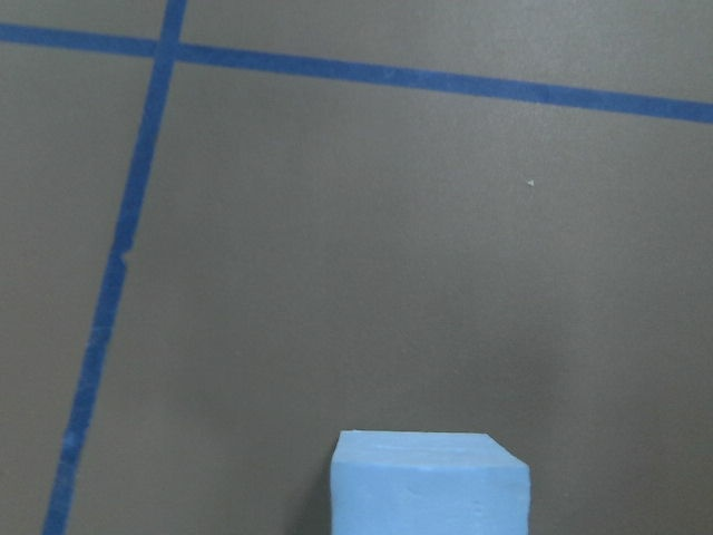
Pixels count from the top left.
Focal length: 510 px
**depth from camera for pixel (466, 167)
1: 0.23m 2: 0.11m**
1

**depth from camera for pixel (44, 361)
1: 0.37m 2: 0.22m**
2

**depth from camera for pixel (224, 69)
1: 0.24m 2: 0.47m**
1

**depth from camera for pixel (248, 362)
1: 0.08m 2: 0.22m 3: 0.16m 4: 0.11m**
2

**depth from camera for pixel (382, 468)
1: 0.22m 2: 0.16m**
2

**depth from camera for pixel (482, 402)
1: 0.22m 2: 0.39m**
1

